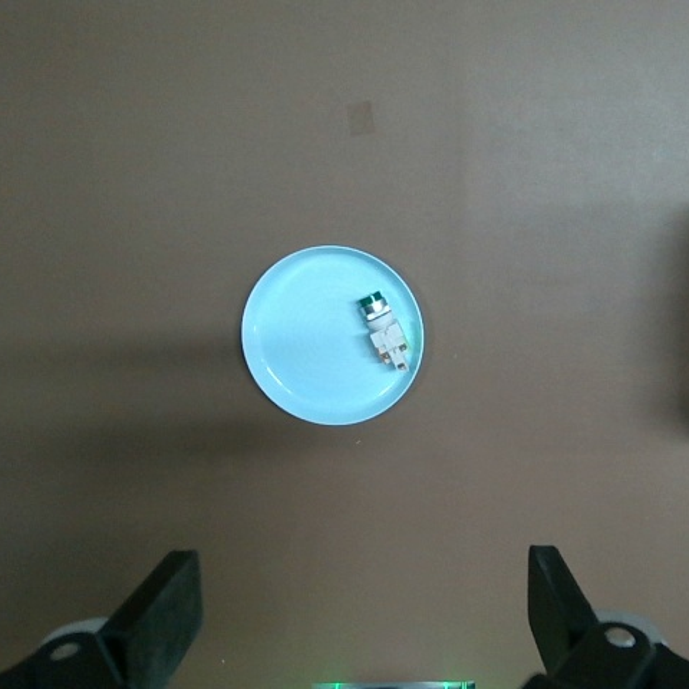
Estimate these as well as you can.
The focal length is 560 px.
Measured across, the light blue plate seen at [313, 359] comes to 18.3 centimeters.
